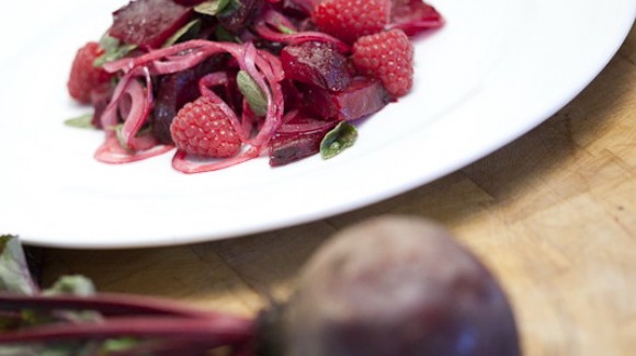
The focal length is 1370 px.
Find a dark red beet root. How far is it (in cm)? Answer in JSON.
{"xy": [393, 297], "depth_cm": 34.9}
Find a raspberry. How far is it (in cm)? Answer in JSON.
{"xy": [204, 130], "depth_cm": 48.9}
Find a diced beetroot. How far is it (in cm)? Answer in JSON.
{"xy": [349, 100], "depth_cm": 47.9}
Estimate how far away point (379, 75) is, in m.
0.492
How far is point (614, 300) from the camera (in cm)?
38.9
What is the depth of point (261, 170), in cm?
47.3
